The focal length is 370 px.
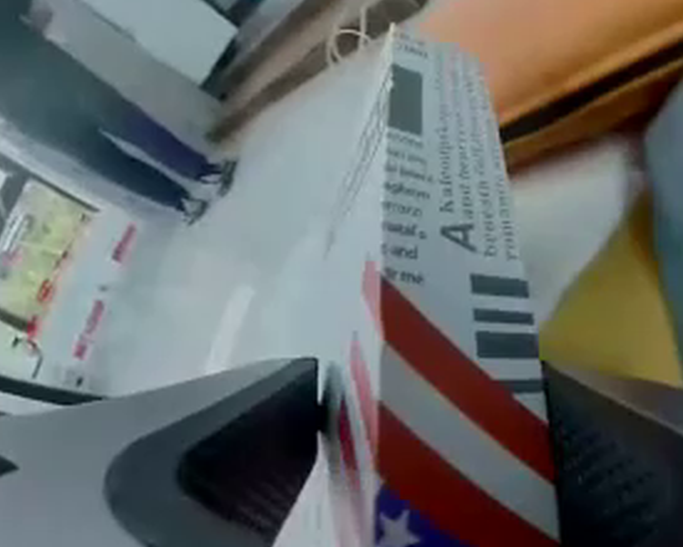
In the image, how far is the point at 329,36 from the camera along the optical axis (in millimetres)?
1137

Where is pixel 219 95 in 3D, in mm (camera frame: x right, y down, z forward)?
(-873, -1163, 2372)

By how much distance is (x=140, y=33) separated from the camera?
77.51 inches

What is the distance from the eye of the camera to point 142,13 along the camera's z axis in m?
1.95

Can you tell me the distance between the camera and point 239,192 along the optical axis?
148.2 centimetres

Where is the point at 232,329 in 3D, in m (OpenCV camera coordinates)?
(-0.294, 0.154, 1.048)

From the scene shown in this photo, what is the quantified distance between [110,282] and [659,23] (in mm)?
2524

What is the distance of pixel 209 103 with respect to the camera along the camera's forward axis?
2299 mm

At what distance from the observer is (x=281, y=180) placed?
1185mm

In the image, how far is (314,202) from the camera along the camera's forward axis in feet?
3.09

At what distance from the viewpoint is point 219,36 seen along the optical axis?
2.22 meters

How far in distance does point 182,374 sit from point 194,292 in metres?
0.33

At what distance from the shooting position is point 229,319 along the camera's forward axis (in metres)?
1.08

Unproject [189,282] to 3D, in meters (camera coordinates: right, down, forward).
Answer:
(-0.605, 0.048, 1.526)
